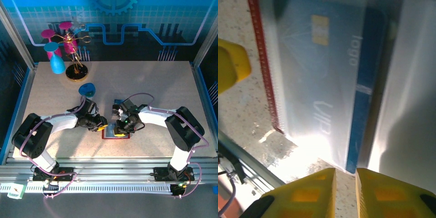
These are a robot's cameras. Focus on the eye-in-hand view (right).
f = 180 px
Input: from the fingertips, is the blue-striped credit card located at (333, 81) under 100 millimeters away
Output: yes
